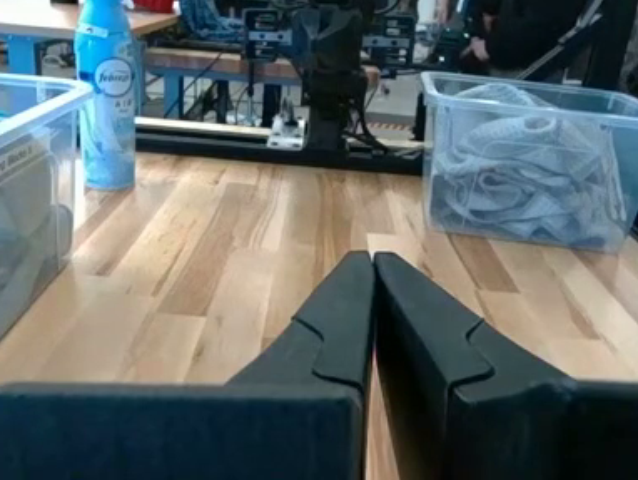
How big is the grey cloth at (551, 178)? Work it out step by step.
True size ≈ 19.1 cm
Edges: (431, 168), (618, 184)
Size in pixels = √((618 − 431)² + (184 − 168)²) = 188 px
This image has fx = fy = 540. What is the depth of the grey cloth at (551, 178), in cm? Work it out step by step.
Depth = focal length × true size / size in pixels = 540 × 19.1 / 188 = 54.9 cm
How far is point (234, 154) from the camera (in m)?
0.77
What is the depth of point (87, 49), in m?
0.57
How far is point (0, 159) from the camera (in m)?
0.32
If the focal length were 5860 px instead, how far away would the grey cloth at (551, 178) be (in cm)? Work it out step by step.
Depth = focal length × true size / size in pixels = 5860 × 19.1 / 188 = 595.4 cm
